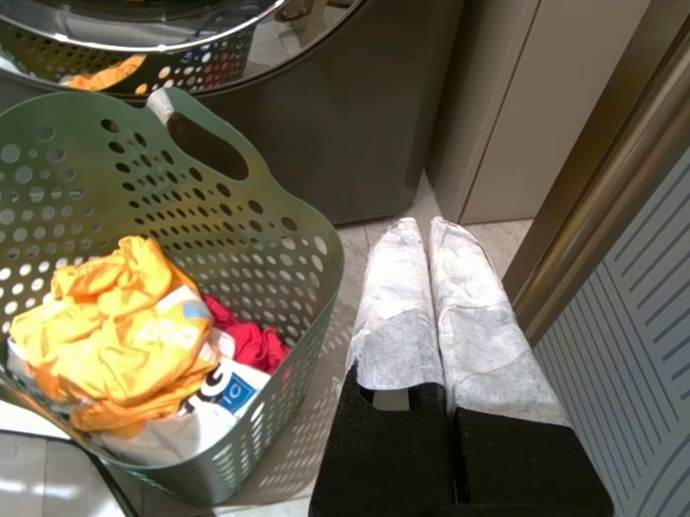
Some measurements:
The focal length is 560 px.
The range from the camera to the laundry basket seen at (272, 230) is 58.7 cm.
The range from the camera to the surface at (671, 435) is 30.6 cm.
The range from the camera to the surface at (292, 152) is 74.1 cm.
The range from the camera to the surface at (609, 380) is 36.0 cm.
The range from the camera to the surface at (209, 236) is 67.6 cm.
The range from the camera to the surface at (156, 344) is 64.3 cm.
